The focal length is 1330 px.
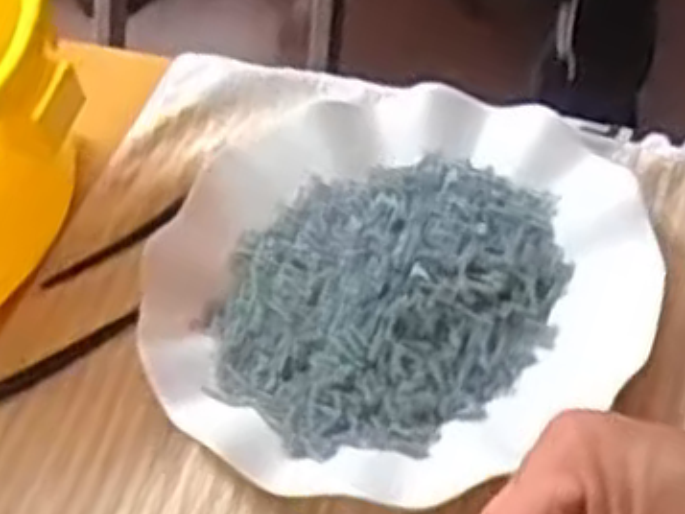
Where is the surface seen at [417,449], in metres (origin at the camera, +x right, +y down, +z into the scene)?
(0.025, 0.064, 0.441)

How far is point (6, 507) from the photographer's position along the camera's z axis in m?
0.461

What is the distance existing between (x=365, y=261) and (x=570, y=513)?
15.7 cm

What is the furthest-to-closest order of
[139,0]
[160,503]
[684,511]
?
[139,0], [160,503], [684,511]

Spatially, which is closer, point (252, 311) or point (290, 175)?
point (252, 311)

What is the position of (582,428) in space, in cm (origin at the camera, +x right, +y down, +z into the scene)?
(6.3, 4.5, 34.9)

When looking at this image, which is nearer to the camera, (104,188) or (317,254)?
(317,254)

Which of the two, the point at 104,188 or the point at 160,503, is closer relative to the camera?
the point at 160,503

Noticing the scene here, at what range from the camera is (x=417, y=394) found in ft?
1.480

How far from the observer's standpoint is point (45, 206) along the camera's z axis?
54.2 centimetres

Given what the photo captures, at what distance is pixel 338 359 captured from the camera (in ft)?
1.491

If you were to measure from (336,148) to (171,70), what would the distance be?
10.9cm

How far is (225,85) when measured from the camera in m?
0.585

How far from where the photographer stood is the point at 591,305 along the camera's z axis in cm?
46.8

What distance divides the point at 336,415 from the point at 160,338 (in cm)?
7.3

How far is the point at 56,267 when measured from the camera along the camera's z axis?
526 mm

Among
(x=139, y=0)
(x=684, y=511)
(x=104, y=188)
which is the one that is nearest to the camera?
(x=684, y=511)

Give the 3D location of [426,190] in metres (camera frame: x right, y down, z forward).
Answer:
(0.032, -0.025, 0.505)

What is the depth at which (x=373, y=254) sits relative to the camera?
0.478 metres

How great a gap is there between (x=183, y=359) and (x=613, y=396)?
0.149 m

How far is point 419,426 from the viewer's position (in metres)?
0.446

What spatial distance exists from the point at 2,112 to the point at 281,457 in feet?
0.494

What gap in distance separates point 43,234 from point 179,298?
8.1 centimetres
